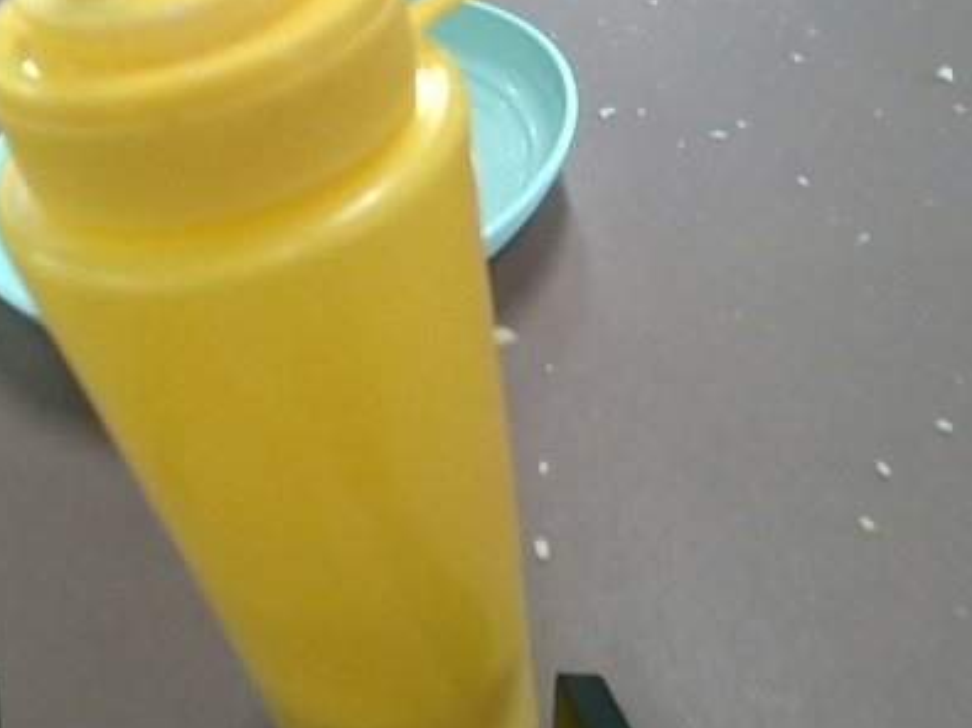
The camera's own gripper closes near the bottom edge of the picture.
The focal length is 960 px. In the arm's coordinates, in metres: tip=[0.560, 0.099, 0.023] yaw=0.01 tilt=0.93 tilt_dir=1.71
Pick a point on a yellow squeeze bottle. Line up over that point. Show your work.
Yellow squeeze bottle: at (269, 421)
Going straight down, the gripper lands at: (285, 694)
Error right in the picture ~ 0.019 m
Error up in the picture ~ -0.016 m, after correcting for the viewing angle (in raw pixels, the point is above the landing spot)
Picture right, in the arm's axes = (cos(yaw), sin(yaw)) = (cos(0.01), sin(0.01)) = (1.000, 0.010)
Picture up, in the arm's axes = (-sin(yaw), cos(yaw)) = (-0.010, 1.000)
Move = error right * picture right + error up * picture up = 0.019 * (1.000, 0.010) + (-0.016) * (-0.010, 1.000) = (0.019, -0.016) m
New position = tip + move = (0.560, 0.099) + (0.019, -0.016) = (0.579, 0.083) m
Distance to move = sqrt(0.019**2 + (-0.016)**2) = 0.025 m
Lined up already (within 0.02 m)? 0.025 >= 0.02, so no
